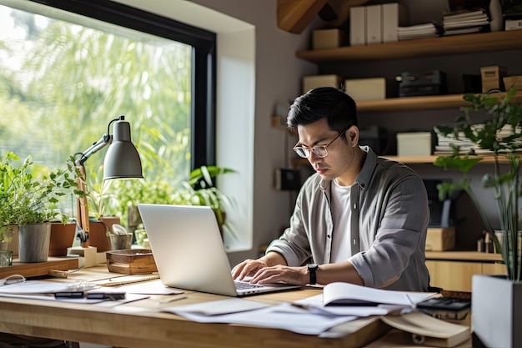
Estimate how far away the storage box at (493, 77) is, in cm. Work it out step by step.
Edges: (487, 66), (487, 92)
True size ~ 15.2 cm
Size in pixels = 92 - 66 = 26 px
Focal length ~ 720 px
Depth = focal length * true size / size in pixels = 720 * 15.2 / 26 = 420.9 cm
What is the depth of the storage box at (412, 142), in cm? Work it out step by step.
Edges: (396, 144), (432, 144)
True size ~ 21.9 cm
Size in pixels = 432 - 396 = 36 px
Depth = focal length * true size / size in pixels = 720 * 21.9 / 36 = 438.0 cm
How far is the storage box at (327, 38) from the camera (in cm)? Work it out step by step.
Edges: (311, 40), (347, 37)
True size ~ 24.1 cm
Size in pixels = sqrt((347 - 311)**2 + (40 - 37)**2) = 36 px
Depth = focal length * true size / size in pixels = 720 * 24.1 / 36 = 482.0 cm
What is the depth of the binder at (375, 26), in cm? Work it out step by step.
Edges: (374, 5), (374, 43)
True size ~ 24.5 cm
Size in pixels = 43 - 5 = 38 px
Depth = focal length * true size / size in pixels = 720 * 24.5 / 38 = 464.2 cm
